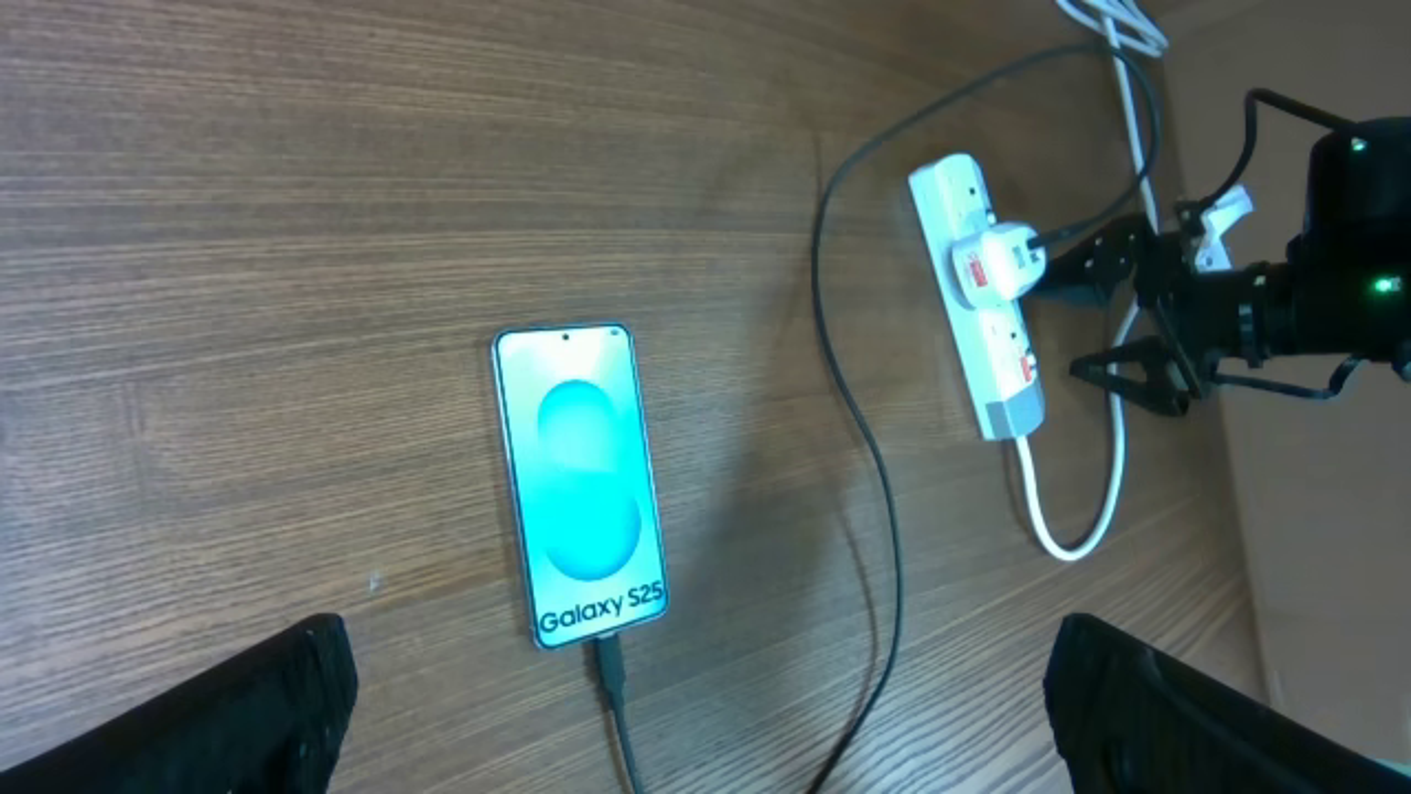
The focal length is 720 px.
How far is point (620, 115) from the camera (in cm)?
37.7
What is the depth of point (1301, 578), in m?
0.733
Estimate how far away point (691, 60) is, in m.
0.406
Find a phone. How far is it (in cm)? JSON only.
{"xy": [565, 367], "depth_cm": 33.5}
